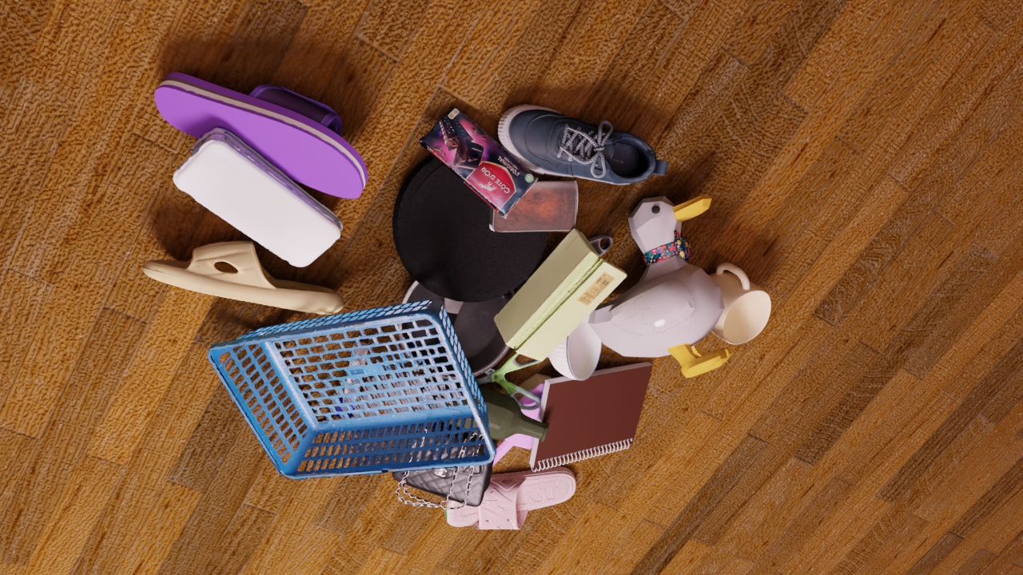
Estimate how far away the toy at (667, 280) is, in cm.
108.5
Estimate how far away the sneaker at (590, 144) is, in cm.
100.4
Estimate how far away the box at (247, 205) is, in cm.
93.5
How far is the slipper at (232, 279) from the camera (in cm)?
99.9
